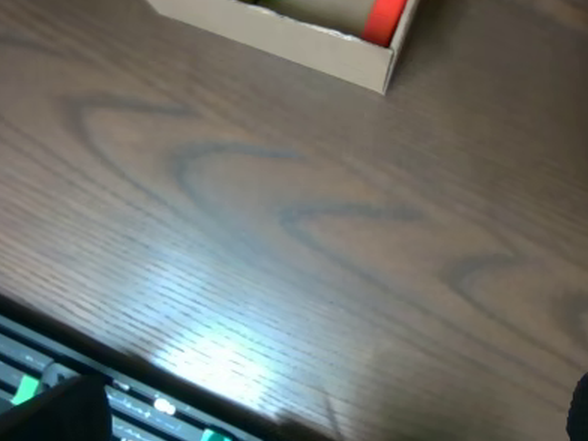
Prompt: Is the gripper pointing at the box seen at (218, 9) tightly enough, meaning within 1.8 inches?
Response: No

Prompt: Would the gripper still be short of the box seen at (218, 9) after advancing 5 inches in the direction it points?
Response: Yes

